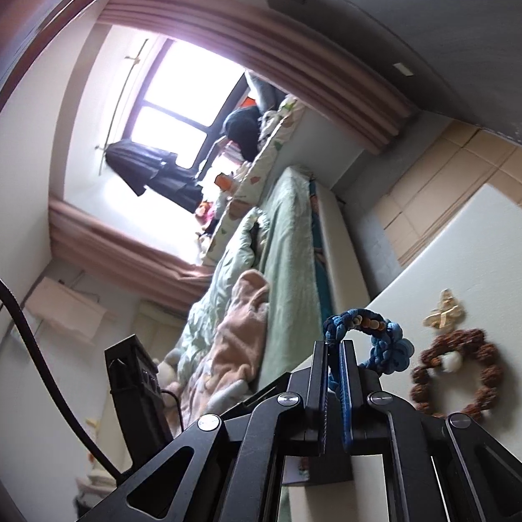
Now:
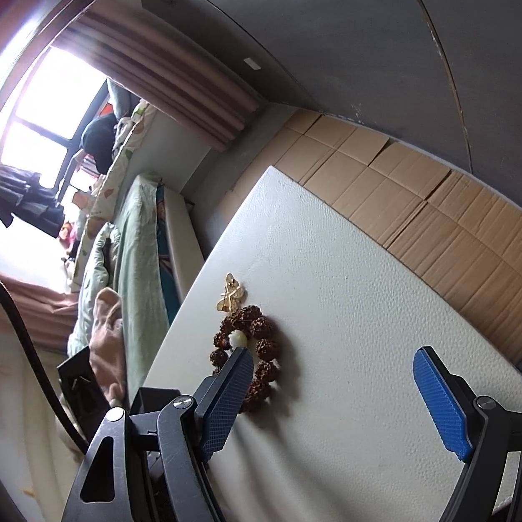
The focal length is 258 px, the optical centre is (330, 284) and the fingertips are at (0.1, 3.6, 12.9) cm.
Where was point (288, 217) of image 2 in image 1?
[518, 244]
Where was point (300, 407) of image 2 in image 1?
[511, 439]
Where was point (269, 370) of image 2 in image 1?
[493, 398]
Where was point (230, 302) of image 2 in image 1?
[444, 319]
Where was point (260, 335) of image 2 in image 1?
[488, 361]
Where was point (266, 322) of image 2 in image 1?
[494, 348]
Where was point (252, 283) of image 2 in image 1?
[472, 304]
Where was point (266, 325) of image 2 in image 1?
[494, 352]
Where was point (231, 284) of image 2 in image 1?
[447, 302]
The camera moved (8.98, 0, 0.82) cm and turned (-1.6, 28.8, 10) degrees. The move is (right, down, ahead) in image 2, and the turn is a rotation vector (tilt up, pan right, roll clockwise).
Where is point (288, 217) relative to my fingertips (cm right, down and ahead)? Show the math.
In image 1: (518, 244)
Lens distortion: too large to triangulate
Estimated depth ≈ 22.8 cm
Right of the camera ≈ -3.9 cm
Down from the camera ≈ -6.1 cm
Offset = (right, down, depth) − fingertips = (-3.9, -6.1, 22.8) − (0.1, 3.6, 12.9) = (-4.0, -9.7, 9.9) cm
Is that point where the fingertips would close? no
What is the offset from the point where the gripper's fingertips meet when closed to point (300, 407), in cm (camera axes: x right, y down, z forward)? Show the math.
In image 1: (511, 439)
Lens distortion: too large to triangulate
Estimated depth ≈ 17.6 cm
Right of the camera ≈ -2.3 cm
Down from the camera ≈ 9.2 cm
Offset = (right, down, depth) − fingertips = (-2.3, 9.2, 17.6) − (0.1, 3.6, 12.9) = (-2.4, 5.6, 4.7) cm
Is that point where the fingertips would close? no
